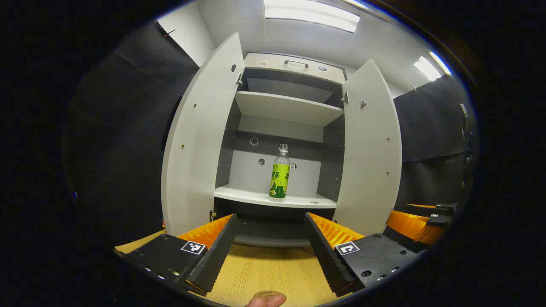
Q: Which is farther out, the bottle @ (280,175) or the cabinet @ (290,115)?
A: the cabinet
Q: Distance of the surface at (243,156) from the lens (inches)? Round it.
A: 27 inches
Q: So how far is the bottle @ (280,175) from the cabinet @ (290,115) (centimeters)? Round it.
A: 37 centimeters
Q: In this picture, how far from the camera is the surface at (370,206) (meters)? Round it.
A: 0.26 meters
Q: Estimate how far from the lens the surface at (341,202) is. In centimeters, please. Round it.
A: 41 centimeters
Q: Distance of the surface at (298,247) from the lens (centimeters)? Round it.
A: 41 centimeters
